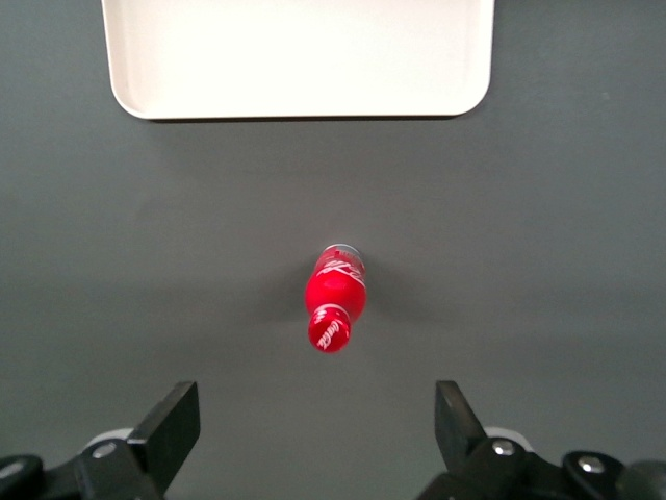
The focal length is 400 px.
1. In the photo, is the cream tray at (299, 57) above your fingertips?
Yes.
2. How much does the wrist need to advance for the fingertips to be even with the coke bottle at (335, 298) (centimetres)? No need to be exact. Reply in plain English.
The approach-axis offset between the TCP and the coke bottle at (335, 298) is 15 centimetres.
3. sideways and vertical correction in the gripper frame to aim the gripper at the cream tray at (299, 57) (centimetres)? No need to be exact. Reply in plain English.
To line the gripper up with the cream tray at (299, 57) in its own frame, it should move 3 centimetres left and 22 centimetres up.
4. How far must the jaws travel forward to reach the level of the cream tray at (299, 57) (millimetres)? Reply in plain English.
Along where the gripper points, the separation between its tips and the cream tray at (299, 57) is 280 millimetres.
